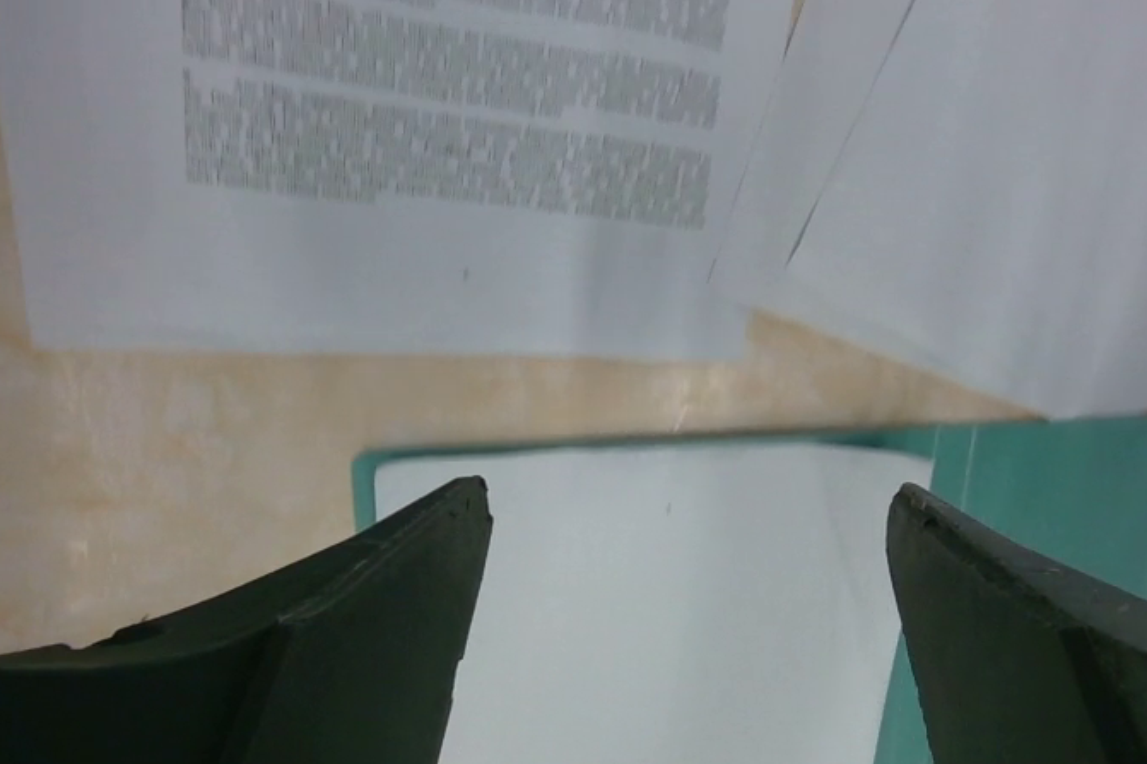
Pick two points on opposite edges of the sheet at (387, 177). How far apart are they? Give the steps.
Physical size: about 21.6 cm
Opposite edges: (11, 177), (739, 177)
Size in the image = 739 - 11 = 728 px
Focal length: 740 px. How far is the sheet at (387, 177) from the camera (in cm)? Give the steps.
Depth = focal length * physical size / size in the image = 740 * 21.6 / 728 = 22.0 cm
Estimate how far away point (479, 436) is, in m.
0.260
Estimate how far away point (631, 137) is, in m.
0.249
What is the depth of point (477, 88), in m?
0.232
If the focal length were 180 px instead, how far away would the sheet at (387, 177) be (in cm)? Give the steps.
Depth = focal length * physical size / size in the image = 180 * 21.6 / 728 = 5.3 cm
